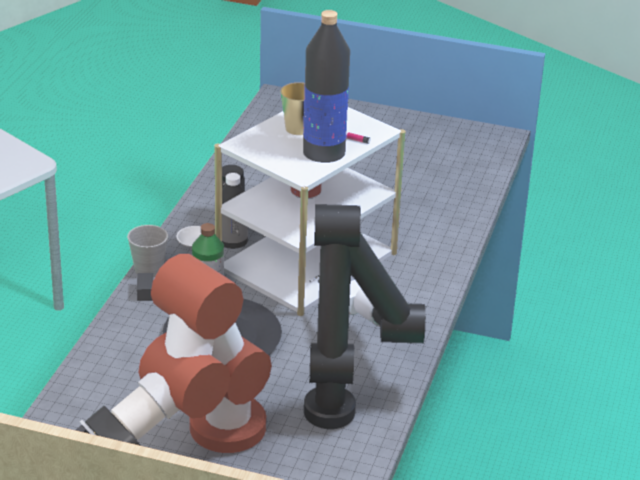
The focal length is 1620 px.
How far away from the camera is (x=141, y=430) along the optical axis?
279.5 cm

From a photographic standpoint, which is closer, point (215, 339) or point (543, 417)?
point (215, 339)

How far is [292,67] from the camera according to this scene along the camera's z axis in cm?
415.6

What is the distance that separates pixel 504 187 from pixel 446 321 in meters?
0.561

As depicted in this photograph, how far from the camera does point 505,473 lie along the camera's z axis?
396.4 centimetres

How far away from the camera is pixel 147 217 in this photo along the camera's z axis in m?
4.863

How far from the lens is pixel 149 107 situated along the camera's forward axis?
5.420 m

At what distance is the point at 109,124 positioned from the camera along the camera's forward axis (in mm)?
5318

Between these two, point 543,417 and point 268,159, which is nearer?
point 268,159

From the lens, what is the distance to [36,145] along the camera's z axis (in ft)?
17.033

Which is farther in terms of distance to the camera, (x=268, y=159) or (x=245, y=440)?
(x=268, y=159)

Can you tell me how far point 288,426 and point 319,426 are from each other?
0.059 m

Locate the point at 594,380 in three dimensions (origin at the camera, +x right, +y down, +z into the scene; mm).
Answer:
(723, 370, 4278)

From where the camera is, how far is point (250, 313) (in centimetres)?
335.7

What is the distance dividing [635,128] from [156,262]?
2.442m

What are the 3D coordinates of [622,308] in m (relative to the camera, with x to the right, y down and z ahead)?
(0.848, 0.192, 4.551)

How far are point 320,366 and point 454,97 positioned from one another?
1.254m
